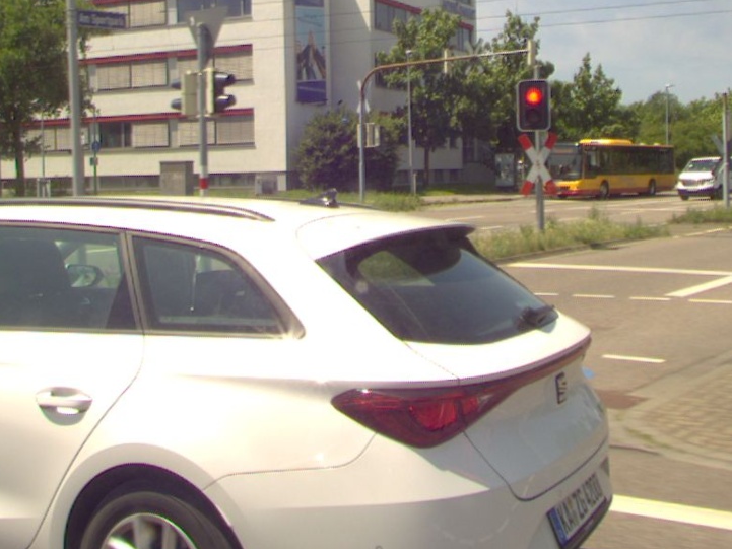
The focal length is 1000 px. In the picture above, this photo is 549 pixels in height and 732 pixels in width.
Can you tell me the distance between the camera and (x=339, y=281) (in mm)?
2939

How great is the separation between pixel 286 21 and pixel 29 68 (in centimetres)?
1341

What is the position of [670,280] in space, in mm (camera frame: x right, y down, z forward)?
(4327, 53, 14714)

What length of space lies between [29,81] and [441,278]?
149ft

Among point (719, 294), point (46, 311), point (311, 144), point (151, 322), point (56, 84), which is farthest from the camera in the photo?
point (311, 144)

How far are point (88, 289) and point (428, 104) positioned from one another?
160 ft

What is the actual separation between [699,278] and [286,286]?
12851 millimetres

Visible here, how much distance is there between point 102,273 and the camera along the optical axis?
3.59 metres

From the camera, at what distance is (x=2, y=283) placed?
3434mm

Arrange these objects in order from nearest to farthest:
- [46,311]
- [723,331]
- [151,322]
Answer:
[46,311] → [151,322] → [723,331]

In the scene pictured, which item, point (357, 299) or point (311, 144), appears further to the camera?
point (311, 144)

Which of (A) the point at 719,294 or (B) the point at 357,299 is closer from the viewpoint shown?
(B) the point at 357,299

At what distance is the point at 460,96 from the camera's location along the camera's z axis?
5166 cm

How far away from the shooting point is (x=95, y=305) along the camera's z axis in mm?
3580

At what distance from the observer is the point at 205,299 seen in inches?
119

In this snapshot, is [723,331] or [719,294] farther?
[719,294]

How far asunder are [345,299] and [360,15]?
54184 millimetres

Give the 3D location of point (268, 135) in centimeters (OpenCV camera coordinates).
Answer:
(-505, -685, 5053)

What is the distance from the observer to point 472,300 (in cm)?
294

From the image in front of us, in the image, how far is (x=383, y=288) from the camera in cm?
292

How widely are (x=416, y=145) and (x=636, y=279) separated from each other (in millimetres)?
46605

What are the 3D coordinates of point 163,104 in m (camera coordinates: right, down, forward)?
(-11.02, -8.88, 52.86)

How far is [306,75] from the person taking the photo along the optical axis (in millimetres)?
51525
